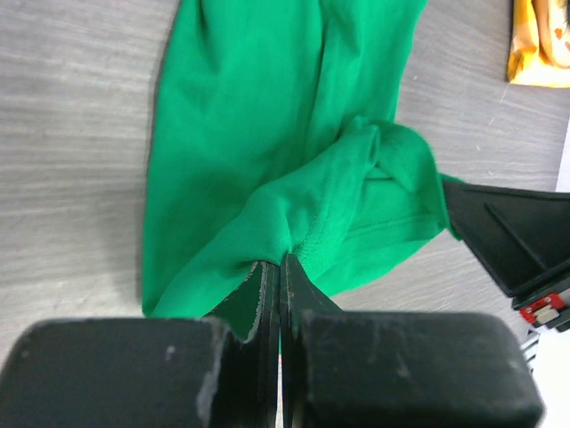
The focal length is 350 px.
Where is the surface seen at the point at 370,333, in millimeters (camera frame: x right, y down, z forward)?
(8, 11, 33)

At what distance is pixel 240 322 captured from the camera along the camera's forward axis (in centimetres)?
7.4

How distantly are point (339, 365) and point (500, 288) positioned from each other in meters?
0.205

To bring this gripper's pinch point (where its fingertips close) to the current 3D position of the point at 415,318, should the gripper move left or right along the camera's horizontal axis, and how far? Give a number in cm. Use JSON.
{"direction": "right", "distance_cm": 1.6}

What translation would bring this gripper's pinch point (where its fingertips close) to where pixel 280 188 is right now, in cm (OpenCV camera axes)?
(0.0, -3.2, 2.7)

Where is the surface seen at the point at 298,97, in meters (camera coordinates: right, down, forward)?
(0.008, -0.077, 0.229)

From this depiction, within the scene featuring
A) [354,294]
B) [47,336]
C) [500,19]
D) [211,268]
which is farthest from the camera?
[500,19]

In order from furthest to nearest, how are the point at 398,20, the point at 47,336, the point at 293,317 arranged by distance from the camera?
the point at 398,20 → the point at 293,317 → the point at 47,336

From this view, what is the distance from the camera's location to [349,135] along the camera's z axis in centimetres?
22.6

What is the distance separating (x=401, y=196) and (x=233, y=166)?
0.354 feet

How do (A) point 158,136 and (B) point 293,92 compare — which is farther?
(B) point 293,92

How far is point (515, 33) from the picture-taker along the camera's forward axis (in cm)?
38.5

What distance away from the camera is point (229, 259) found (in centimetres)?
15.5

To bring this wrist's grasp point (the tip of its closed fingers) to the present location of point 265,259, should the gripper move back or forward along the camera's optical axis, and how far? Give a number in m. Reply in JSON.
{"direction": "back", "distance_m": 0.020}

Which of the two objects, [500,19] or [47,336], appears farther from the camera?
[500,19]

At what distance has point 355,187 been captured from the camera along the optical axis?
0.198 meters

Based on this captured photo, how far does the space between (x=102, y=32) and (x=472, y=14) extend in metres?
0.343

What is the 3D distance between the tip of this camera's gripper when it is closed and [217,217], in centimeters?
7.2

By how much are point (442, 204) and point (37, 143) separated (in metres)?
0.223

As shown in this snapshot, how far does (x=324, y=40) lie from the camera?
0.231m

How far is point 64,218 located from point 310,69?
0.551ft

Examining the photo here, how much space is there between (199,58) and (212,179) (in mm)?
66

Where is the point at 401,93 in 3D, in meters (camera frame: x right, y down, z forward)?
(0.099, -0.106, 0.300)

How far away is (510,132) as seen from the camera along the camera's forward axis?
0.436 meters

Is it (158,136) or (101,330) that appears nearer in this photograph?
(101,330)

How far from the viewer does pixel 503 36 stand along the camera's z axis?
384 millimetres

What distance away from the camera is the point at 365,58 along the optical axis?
25.0 cm
